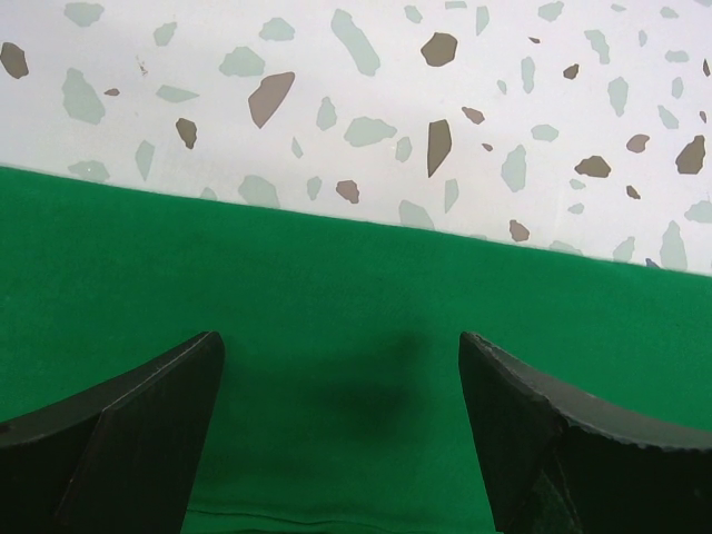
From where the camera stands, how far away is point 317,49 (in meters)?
0.18

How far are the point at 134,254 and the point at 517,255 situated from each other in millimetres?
153

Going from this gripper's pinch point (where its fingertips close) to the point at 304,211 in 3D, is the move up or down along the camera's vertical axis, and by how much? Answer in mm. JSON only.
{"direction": "up", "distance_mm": 48}

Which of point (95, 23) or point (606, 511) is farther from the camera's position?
point (95, 23)

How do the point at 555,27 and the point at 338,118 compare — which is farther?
the point at 555,27

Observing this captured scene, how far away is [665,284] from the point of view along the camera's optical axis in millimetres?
200

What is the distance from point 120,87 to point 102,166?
32 mm

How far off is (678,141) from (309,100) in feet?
0.60

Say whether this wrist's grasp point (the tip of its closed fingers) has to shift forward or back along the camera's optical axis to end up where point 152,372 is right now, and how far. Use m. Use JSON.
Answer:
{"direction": "back", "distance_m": 0.044}

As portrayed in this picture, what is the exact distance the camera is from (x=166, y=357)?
4.58 inches

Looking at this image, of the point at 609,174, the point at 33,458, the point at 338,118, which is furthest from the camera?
the point at 609,174

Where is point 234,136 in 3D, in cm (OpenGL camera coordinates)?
(-5.1, 5.4, -17.2)

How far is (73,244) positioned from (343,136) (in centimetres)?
11.0

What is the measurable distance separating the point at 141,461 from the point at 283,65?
154 mm

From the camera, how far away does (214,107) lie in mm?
172

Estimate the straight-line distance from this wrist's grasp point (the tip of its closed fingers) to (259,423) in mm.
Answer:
45

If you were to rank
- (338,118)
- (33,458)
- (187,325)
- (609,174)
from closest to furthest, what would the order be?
(33,458), (187,325), (338,118), (609,174)

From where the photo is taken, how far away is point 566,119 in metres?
0.20

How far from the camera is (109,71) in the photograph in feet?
0.54

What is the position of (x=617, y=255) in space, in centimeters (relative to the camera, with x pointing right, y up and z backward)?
(12.0, 0.7, -20.3)

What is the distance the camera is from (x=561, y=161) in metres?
0.20

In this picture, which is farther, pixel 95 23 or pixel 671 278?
pixel 671 278

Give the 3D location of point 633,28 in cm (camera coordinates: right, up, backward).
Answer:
(13.6, 12.2, -21.6)

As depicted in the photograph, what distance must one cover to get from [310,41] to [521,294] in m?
0.14

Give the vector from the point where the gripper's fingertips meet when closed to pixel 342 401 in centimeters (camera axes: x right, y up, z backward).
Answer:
(0.0, -2.6, -1.8)

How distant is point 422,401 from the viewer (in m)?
0.17

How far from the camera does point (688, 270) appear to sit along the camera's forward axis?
0.21 meters
